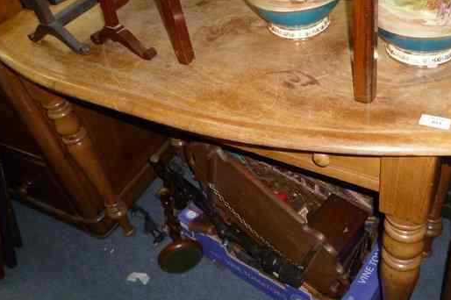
> Measure the width of the metal chain from the image.
0.01 m
> How far does the metal chain lie from the point of view of this shot?
2.03 m
> In terms of depth, which comes first from the camera: the table leg on floor at pixel (82, 152) or the bowed table top?
the bowed table top
